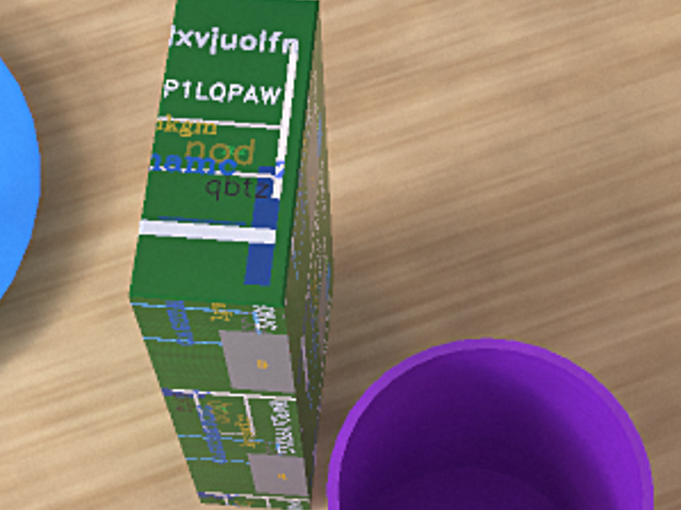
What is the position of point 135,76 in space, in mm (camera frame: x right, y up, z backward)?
(-79, 69, -608)

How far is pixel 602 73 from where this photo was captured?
1.985ft

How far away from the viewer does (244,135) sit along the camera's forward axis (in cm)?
39.3

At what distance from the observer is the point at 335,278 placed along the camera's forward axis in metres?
0.57

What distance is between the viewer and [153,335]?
397mm

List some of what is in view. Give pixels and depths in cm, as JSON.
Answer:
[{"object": "box", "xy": [240, 247], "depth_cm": 37.9}]

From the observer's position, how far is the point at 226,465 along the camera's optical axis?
49.1 centimetres

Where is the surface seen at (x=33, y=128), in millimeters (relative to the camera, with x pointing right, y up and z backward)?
(-113, 46, -576)

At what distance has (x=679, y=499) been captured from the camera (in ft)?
1.74

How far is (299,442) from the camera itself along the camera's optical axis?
1.524ft

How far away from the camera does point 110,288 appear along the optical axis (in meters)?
0.57
